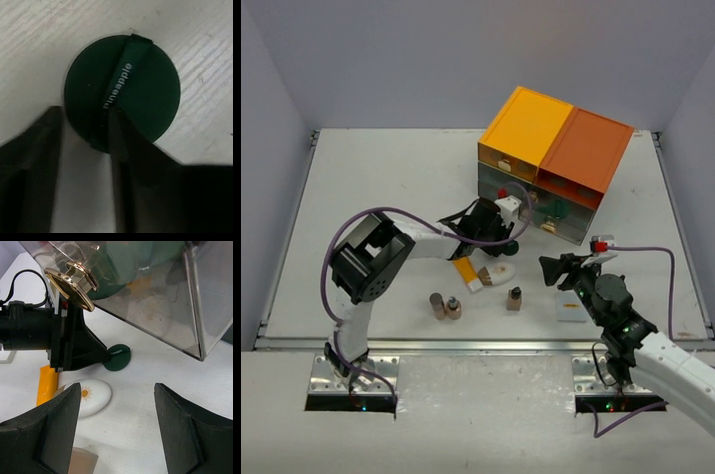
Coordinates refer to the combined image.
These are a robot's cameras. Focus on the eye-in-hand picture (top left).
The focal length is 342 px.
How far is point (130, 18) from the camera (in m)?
0.153
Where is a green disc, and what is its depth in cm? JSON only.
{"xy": [136, 81], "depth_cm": 14.9}
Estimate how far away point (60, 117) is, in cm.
14.1
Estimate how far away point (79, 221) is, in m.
0.155
